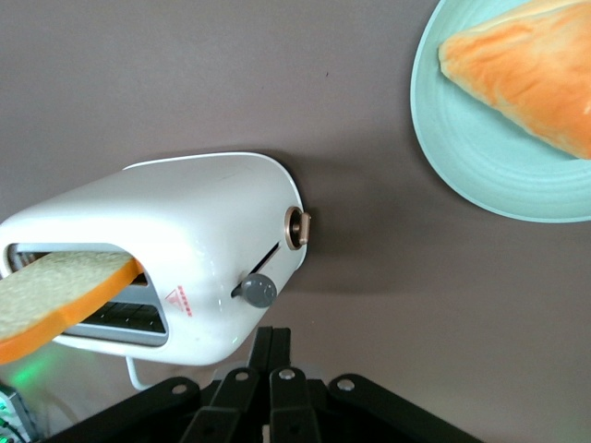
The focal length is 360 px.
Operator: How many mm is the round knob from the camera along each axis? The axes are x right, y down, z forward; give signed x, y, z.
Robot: -2, 5, 318
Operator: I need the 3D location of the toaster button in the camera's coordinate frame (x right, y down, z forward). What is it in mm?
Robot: -26, 43, 227
